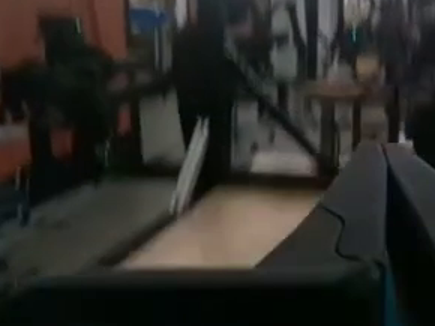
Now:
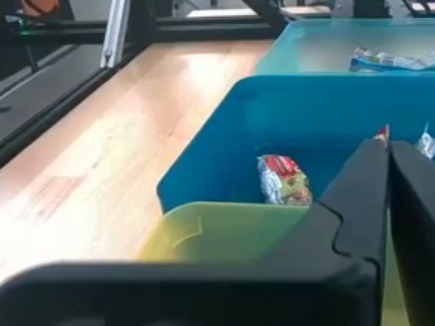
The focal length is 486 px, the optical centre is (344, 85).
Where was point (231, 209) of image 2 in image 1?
out of view
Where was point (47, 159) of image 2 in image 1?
hidden
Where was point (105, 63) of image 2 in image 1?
[174, 203]
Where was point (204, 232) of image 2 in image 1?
out of view
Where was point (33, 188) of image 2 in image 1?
out of view
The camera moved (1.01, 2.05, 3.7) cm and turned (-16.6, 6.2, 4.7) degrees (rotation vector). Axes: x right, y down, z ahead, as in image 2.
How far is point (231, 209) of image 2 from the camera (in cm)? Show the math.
In image 1: out of view, so can't triangulate
Depth ≈ 26.6 cm
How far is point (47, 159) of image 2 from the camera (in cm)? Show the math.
In image 1: hidden, so can't triangulate
Depth ≈ 45.8 cm
